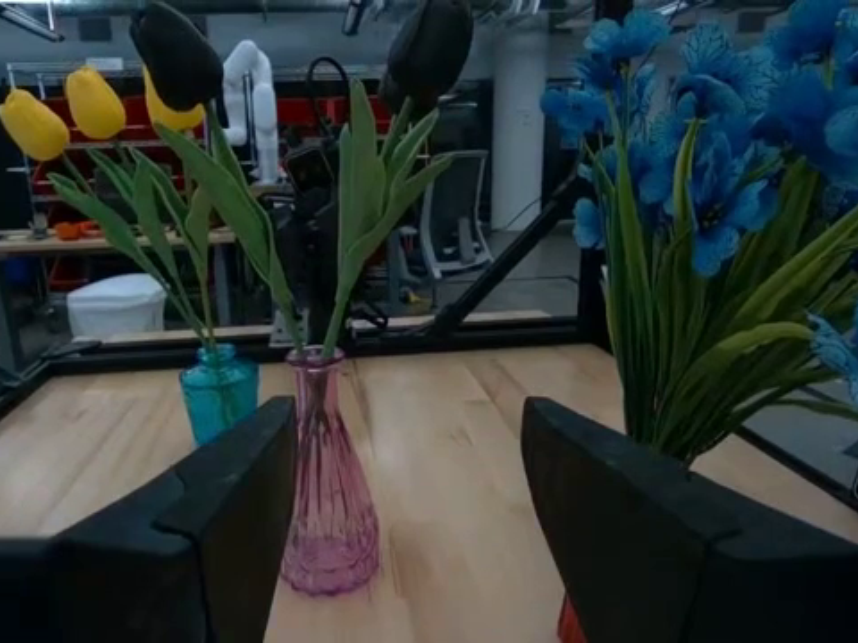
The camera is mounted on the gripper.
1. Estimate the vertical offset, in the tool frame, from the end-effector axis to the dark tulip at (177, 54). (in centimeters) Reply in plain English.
In the gripper frame, the vertical correction needed to align with the dark tulip at (177, 54) is 8.2 centimeters up.
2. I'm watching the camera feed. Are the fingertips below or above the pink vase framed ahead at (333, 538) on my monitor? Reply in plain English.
The fingertips appear above the pink vase framed ahead at (333, 538) in the picture.
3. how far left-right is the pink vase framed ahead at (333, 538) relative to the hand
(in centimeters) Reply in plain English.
Compared with the fingertips, the pink vase framed ahead at (333, 538) sits off to the side by 3.1 centimeters left.
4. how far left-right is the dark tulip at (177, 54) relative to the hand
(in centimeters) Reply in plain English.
Compared with the fingertips, the dark tulip at (177, 54) sits off to the side by 9.5 centimeters left.
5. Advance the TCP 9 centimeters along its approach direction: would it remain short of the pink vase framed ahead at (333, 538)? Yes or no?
yes
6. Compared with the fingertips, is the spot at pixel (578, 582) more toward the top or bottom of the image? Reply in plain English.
The spot at pixel (578, 582) is nearer the bottom of the image than the fingertips.
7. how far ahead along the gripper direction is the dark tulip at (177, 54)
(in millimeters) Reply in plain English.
The forward distance from the fingertips along the approach axis to the dark tulip at (177, 54) is 186 millimeters.
